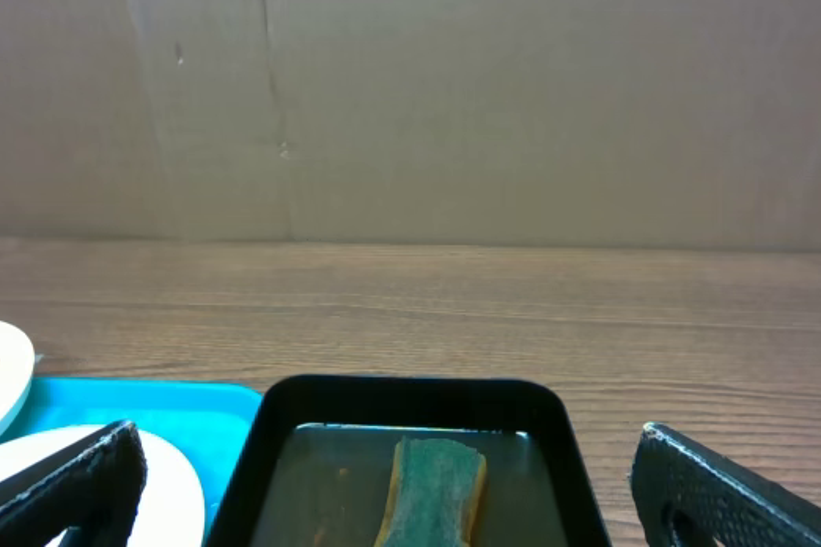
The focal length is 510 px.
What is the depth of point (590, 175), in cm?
57.8
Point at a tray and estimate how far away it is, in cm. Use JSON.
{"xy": [198, 414], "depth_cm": 36.8}
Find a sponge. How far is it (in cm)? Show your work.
Location: (441, 469)
Endpoints: (390, 488), (477, 507)
Span in pixels = sqrt((477 - 390)^2 + (507 - 488)^2) = 89 px
Physical span ≈ 4.8 cm
Depth = focal length * physical span / span in pixels = 510 * 4.8 / 89 = 27.5 cm
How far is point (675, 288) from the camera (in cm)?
52.7
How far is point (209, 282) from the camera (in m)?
0.559
